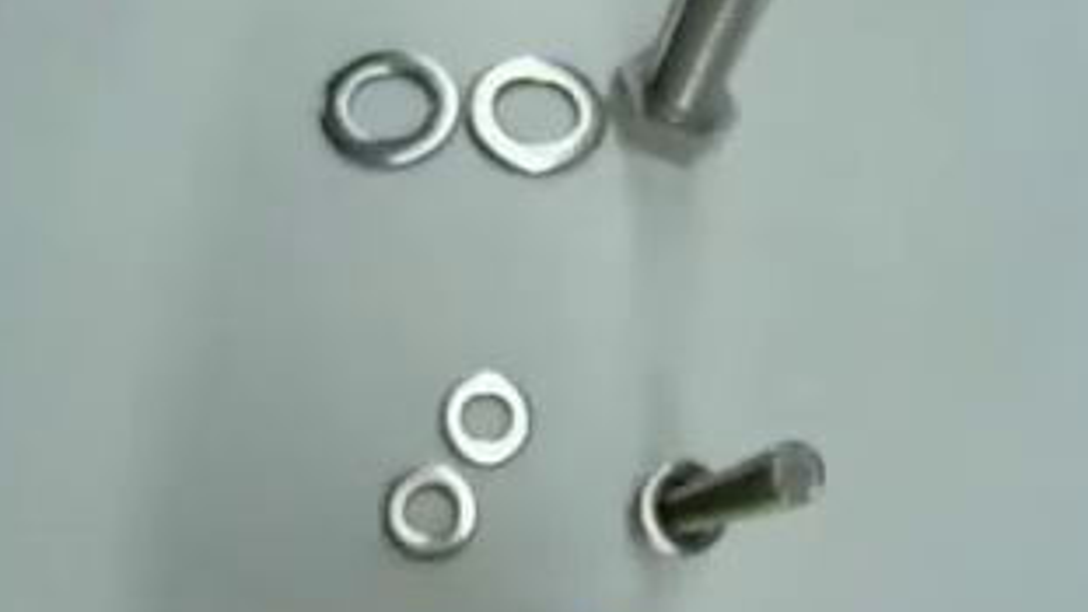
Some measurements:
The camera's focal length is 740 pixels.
Does the small washer @ [526, 159] measure less than 7.7 cm from side to side?
Options: No | Yes
Answer:
Yes
